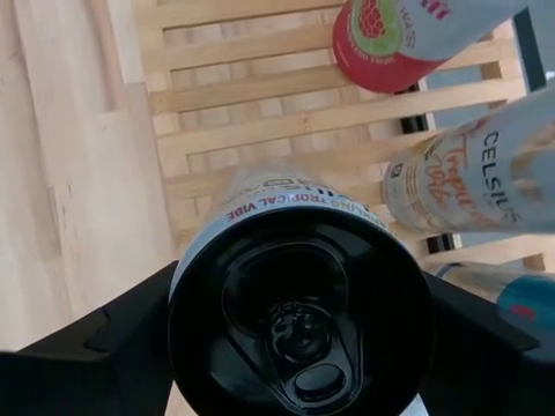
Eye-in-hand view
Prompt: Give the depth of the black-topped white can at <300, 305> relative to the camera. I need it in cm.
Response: 7.7 cm.

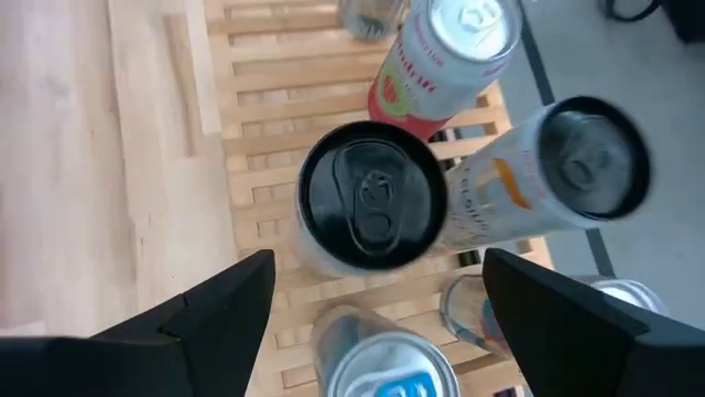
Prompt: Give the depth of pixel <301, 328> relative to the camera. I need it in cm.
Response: 25.7 cm.

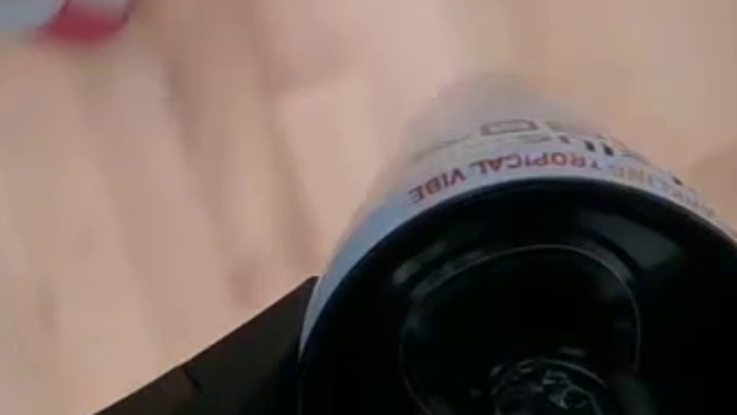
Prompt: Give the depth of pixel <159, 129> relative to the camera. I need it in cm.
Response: 36.9 cm.

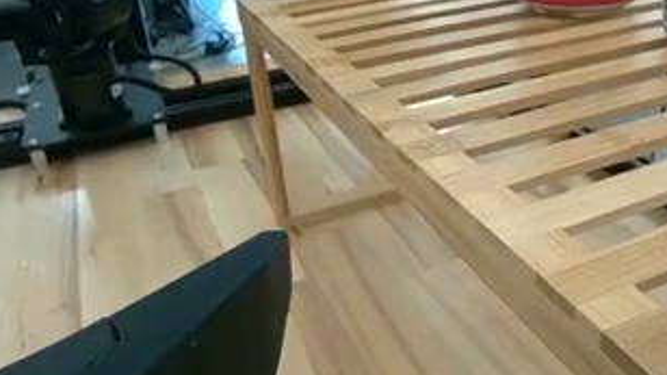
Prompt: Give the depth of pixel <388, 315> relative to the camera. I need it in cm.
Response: 41.8 cm.

